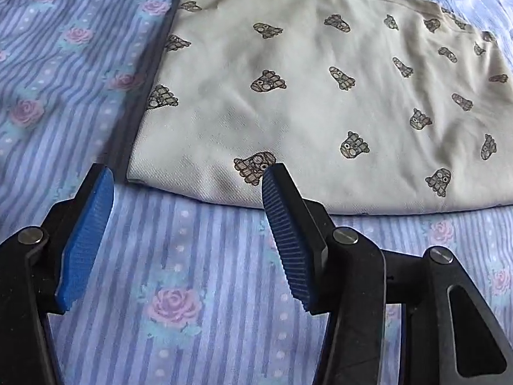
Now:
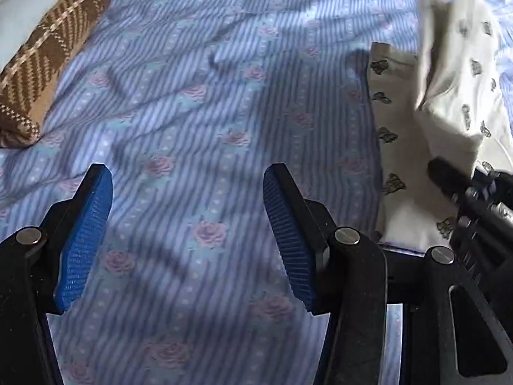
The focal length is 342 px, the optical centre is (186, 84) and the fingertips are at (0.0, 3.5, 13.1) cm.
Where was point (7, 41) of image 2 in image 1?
out of view
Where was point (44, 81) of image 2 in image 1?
out of view
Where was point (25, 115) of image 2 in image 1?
out of view
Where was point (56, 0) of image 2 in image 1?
out of view
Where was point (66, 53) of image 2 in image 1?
out of view
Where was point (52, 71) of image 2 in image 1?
out of view
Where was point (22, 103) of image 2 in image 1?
out of view
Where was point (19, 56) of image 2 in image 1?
out of view
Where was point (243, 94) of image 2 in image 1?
[22, 16]
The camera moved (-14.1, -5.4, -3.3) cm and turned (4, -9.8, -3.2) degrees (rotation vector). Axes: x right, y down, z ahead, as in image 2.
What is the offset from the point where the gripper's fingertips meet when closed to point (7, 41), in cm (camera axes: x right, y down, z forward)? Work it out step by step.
Match in image 1: out of view, so can't triangulate
Depth: about 25.3 cm
Right of the camera: about -14.8 cm
Down from the camera: about -3.5 cm
Offset = (right, down, depth) - fingertips = (-14.8, -3.5, 25.3) - (0.0, 3.5, 13.1) = (-14.8, -7.0, 12.2) cm
Between the fingers? no
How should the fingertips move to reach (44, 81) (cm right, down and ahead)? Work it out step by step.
Match in image 1: out of view, so can't triangulate
Depth: about 28.9 cm
Right of the camera: about -12.8 cm
Down from the camera: about -0.2 cm
Offset = (right, down, depth) - fingertips = (-12.8, -0.2, 28.9) - (0.0, 3.5, 13.1) = (-12.8, -3.7, 15.8) cm
Between the fingers? no
